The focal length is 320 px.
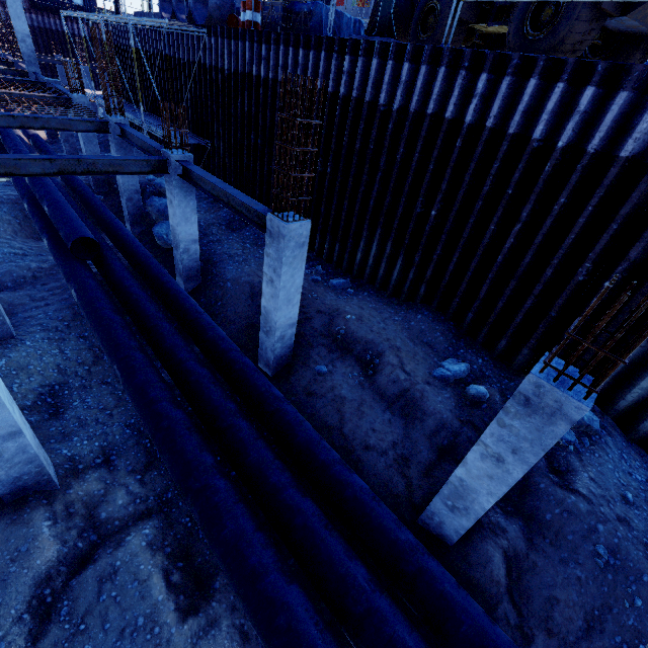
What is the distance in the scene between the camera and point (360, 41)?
853 cm

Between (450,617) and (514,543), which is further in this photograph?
(514,543)

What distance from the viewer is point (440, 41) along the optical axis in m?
9.87

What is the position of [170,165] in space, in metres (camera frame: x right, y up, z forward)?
(-4.11, 4.24, 8.68)

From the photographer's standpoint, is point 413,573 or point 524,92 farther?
point 524,92

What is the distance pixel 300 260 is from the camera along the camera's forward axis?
6613 millimetres

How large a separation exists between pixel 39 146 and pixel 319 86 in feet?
53.7

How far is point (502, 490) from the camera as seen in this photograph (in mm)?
4262

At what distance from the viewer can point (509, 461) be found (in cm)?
405

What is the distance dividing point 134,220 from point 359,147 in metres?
9.73

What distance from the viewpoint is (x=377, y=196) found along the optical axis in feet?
31.2

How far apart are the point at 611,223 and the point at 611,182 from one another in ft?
2.34

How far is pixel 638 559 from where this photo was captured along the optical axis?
4.98m

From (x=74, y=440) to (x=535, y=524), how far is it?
349 inches

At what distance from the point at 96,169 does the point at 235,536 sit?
339 inches

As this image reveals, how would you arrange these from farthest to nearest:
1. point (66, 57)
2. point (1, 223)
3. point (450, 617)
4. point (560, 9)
1. point (66, 57)
2. point (1, 223)
3. point (560, 9)
4. point (450, 617)

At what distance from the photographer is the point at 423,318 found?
353 inches

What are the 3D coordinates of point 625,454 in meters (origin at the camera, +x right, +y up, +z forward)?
(5.91, -2.55, 6.36)

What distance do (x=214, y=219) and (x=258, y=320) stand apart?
6.91m

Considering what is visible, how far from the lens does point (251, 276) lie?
10797 mm

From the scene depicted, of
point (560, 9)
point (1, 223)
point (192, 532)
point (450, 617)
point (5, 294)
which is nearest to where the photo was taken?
point (450, 617)

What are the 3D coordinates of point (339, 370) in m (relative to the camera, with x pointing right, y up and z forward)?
(0.39, -1.14, 8.04)

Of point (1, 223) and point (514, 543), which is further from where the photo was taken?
point (1, 223)
